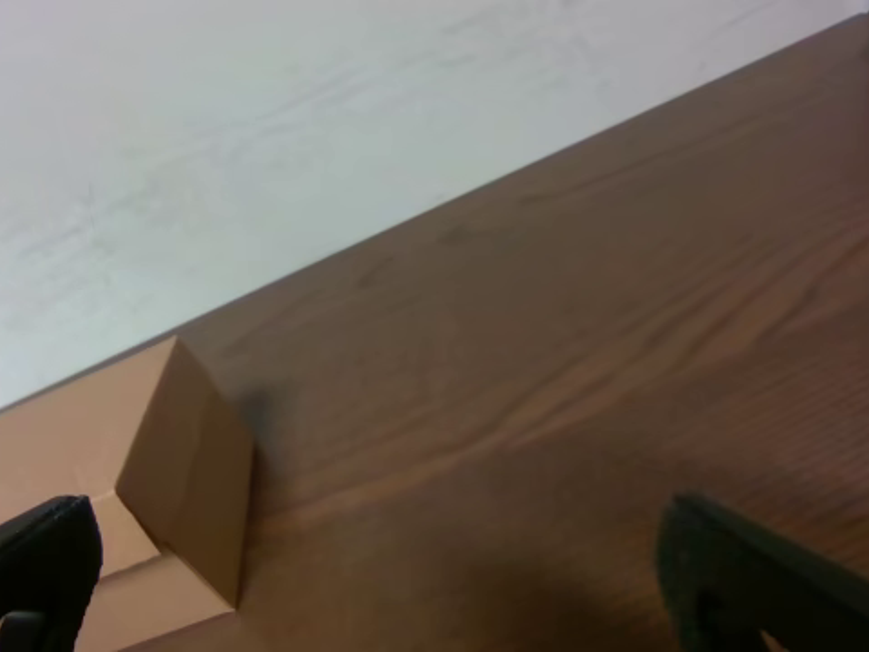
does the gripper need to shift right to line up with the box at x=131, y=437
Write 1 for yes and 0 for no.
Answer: 0
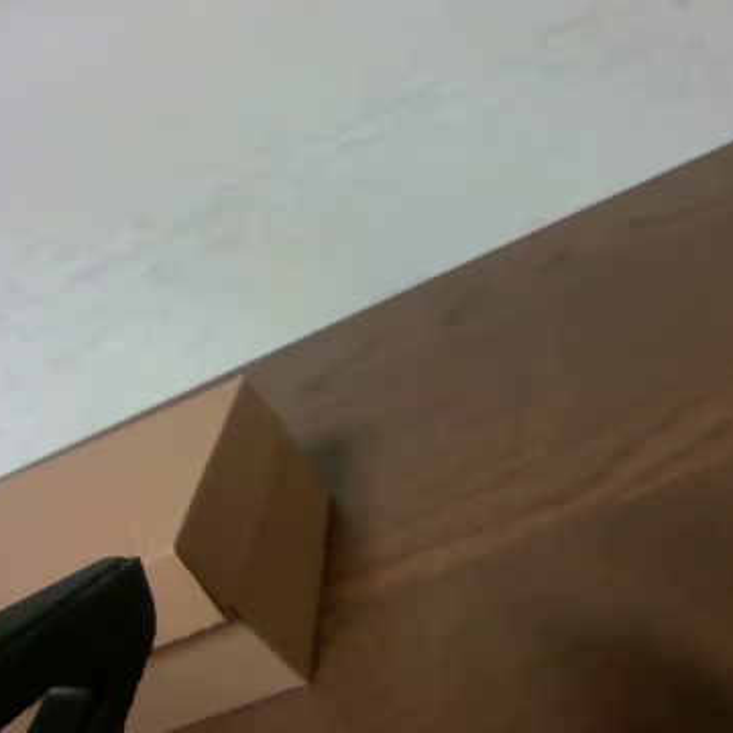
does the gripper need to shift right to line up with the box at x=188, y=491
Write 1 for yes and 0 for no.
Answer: 0
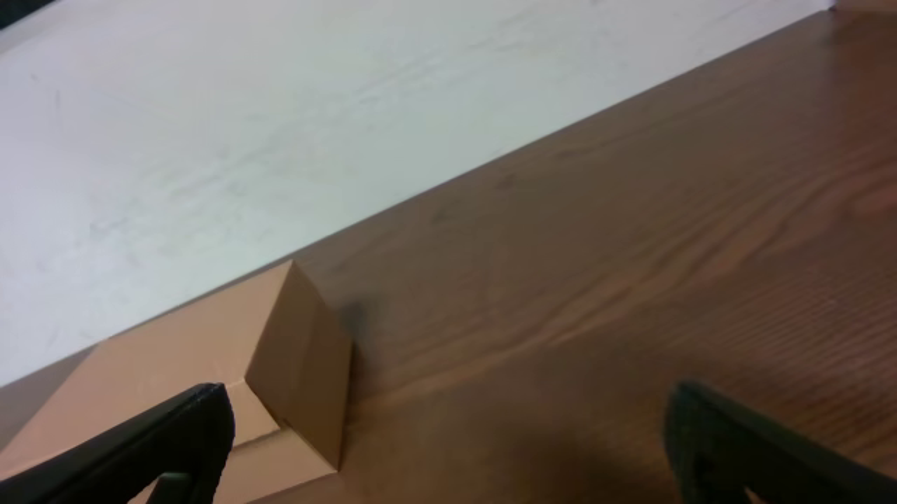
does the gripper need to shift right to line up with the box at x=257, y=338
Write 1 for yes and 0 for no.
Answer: 0
